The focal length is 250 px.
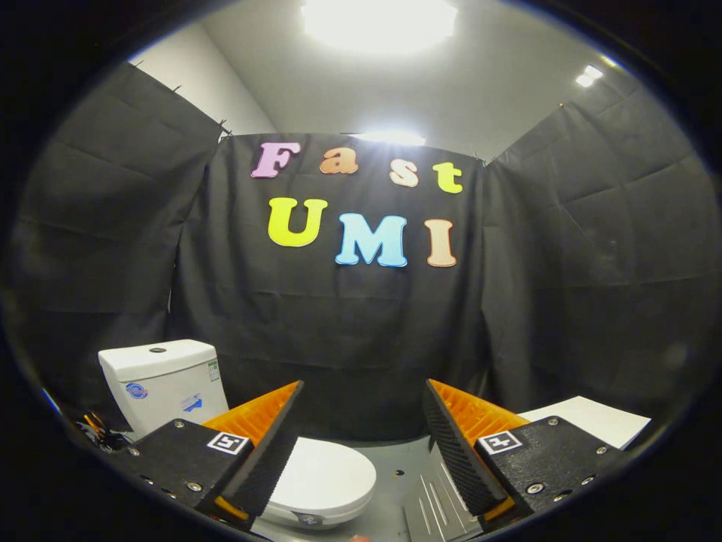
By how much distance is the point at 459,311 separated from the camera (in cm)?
111.0

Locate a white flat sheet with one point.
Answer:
(592, 420)

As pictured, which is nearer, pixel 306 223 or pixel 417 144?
pixel 306 223

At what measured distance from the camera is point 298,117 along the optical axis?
2262 millimetres

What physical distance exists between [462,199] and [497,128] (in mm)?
1652

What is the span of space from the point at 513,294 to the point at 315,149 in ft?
4.883

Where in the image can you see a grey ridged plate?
(429, 504)

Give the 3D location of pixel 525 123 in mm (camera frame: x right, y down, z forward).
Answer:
(1677, -1809, 1679)

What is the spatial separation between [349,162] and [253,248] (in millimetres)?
824

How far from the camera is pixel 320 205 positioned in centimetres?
129.2

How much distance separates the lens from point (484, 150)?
2351mm

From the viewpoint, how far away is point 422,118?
2098mm

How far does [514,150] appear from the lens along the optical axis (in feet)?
3.381

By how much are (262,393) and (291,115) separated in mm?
3008

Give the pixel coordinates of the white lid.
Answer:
(324, 476)

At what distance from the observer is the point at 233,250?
3.858 feet

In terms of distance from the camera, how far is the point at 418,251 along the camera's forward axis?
1202 mm

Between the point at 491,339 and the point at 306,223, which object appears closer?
the point at 491,339

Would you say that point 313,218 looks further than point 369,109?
No

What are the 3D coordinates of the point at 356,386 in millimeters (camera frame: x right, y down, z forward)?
(-25, 614, 1032)
